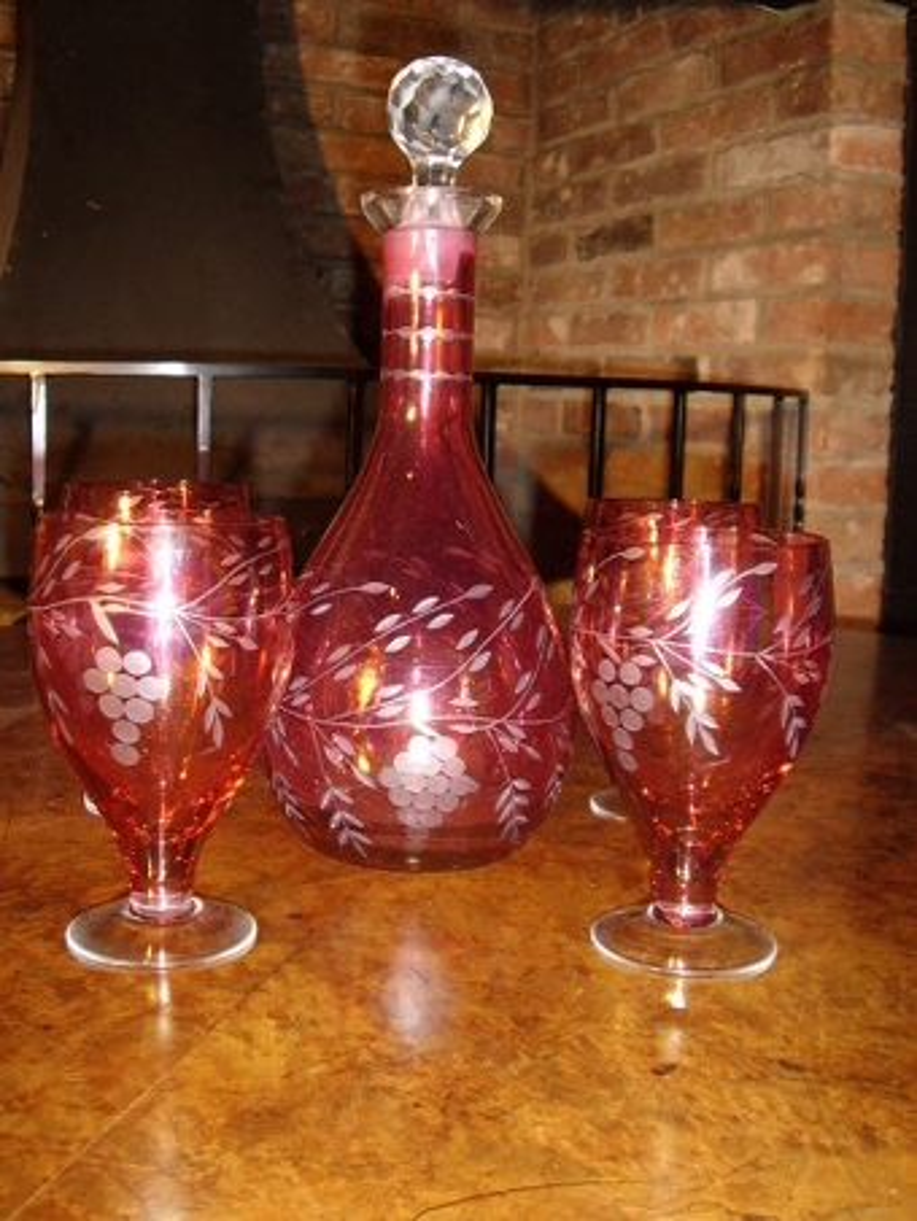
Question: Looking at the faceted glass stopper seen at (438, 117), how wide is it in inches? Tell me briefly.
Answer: The faceted glass stopper seen at (438, 117) measures 1.7 in across.

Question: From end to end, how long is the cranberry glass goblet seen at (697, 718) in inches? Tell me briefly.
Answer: The overall length of the cranberry glass goblet seen at (697, 718) works out to 5.2 in.

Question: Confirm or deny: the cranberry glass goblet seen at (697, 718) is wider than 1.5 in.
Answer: yes

